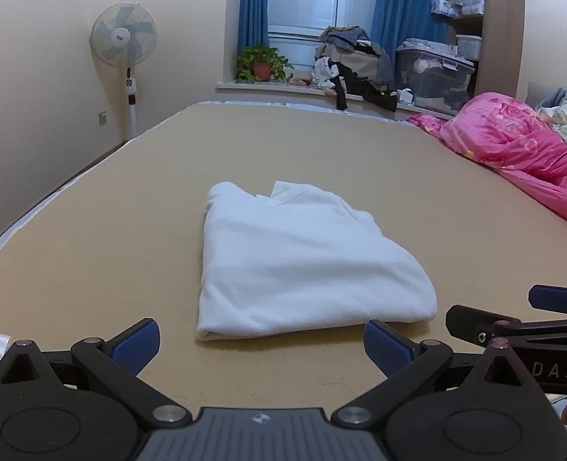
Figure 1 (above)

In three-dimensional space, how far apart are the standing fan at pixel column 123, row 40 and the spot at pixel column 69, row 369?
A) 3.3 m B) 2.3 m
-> B)
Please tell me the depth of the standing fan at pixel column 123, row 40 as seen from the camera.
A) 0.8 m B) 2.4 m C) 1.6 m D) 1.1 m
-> C)
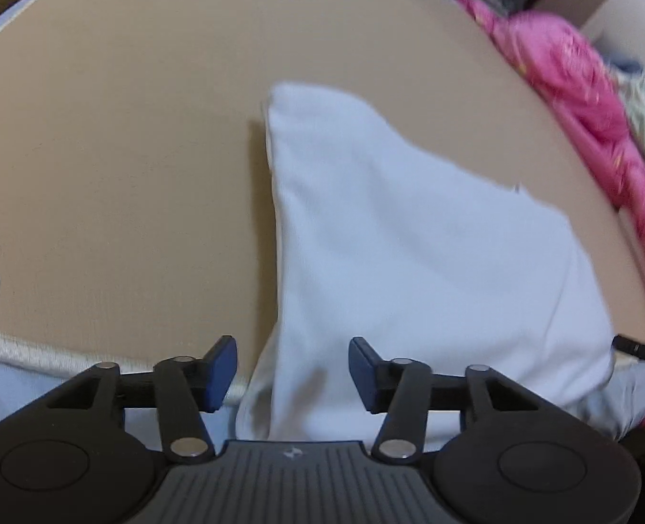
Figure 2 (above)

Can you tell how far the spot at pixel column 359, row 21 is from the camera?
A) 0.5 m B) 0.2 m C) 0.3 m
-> A)
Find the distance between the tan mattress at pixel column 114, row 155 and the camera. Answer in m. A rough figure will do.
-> 0.2 m
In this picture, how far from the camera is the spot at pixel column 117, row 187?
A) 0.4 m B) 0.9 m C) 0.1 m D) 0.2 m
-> D)
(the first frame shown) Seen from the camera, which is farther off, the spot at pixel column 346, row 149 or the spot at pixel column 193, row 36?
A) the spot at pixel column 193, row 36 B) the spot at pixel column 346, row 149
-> A)
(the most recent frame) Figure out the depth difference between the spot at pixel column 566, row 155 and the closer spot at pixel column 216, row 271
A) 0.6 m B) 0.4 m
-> A)
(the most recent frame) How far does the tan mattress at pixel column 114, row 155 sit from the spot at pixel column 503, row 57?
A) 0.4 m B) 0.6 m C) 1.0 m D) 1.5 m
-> D)
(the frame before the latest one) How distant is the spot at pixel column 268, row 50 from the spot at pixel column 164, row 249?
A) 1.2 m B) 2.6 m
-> B)
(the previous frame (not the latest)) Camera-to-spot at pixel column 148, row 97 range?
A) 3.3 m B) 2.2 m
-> B)
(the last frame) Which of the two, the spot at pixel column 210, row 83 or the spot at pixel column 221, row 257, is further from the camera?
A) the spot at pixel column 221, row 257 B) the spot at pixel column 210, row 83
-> B)
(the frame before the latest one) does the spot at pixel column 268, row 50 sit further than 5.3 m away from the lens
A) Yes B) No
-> B)
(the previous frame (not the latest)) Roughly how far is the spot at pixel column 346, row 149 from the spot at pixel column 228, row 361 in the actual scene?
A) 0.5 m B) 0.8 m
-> B)
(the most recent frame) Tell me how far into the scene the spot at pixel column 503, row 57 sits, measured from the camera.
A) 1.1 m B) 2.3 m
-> A)
